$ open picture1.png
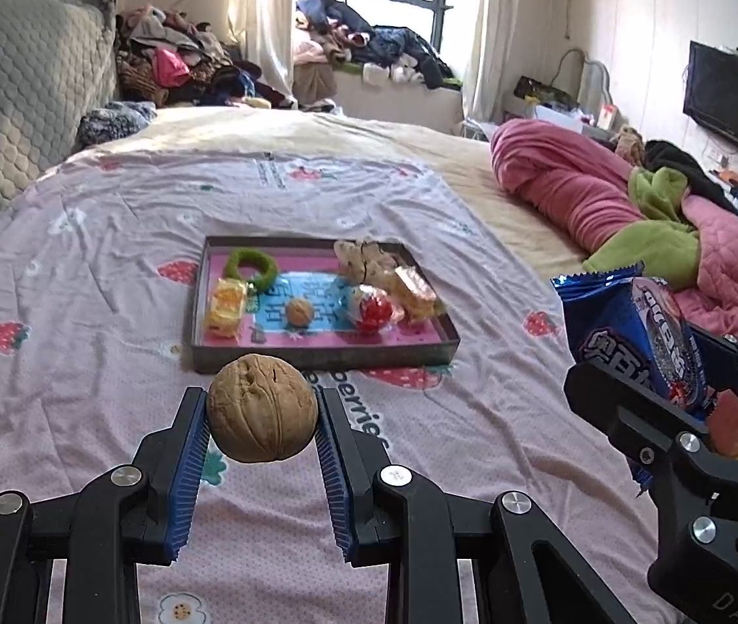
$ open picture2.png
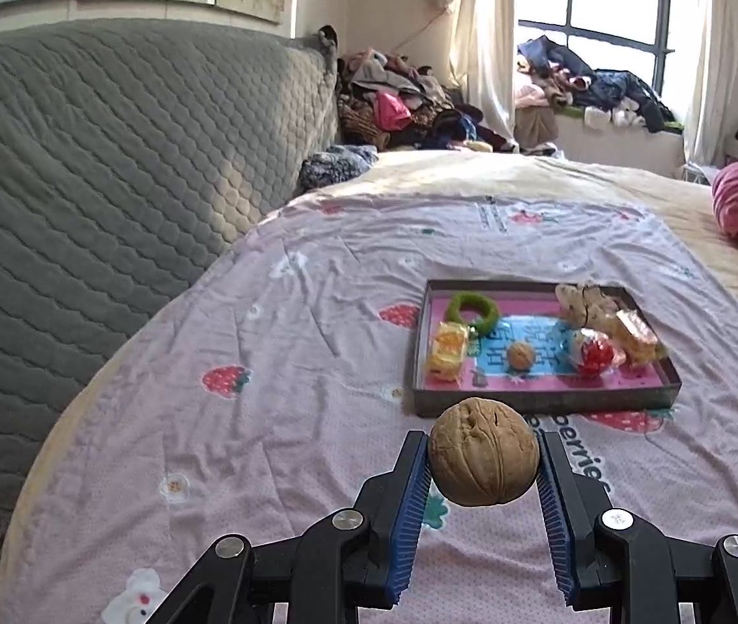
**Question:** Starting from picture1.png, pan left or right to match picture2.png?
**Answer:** Left.

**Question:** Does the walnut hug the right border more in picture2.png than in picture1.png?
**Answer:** Yes.

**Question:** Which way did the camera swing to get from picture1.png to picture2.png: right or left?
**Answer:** Left.

